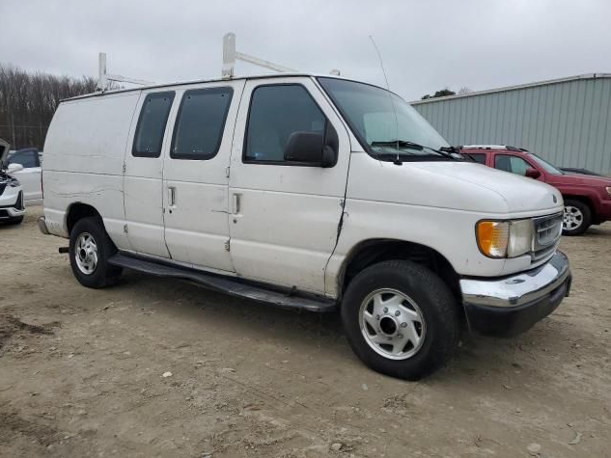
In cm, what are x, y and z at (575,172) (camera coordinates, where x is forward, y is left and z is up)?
(1178, -639, 135)

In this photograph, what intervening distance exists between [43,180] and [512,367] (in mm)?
5544

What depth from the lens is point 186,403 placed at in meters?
3.14

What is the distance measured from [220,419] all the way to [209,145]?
2.33m

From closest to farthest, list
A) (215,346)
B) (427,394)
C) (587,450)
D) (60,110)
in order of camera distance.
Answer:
(587,450) → (427,394) → (215,346) → (60,110)

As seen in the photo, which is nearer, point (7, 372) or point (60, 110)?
point (7, 372)

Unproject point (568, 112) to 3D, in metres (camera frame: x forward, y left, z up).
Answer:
(17.87, -9.42, 4.19)

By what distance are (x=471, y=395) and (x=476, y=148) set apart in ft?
26.5

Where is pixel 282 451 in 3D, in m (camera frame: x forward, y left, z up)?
(2.64, 0.12, -1.18)

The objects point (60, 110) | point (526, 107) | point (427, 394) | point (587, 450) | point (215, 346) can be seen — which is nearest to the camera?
point (587, 450)

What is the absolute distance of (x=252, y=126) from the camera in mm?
4091

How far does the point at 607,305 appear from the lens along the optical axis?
5231 mm

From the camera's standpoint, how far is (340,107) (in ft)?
12.1

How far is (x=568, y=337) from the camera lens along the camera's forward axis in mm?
4309

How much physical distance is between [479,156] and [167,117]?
7463 millimetres

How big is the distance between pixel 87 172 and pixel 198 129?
1779mm

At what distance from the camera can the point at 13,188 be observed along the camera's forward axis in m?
10.5

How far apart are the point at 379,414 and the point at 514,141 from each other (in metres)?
18.5

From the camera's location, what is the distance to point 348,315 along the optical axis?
11.8ft

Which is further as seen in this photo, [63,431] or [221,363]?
[221,363]

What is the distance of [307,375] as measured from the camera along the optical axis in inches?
140

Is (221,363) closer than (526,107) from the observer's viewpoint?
Yes

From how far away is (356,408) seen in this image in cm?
309
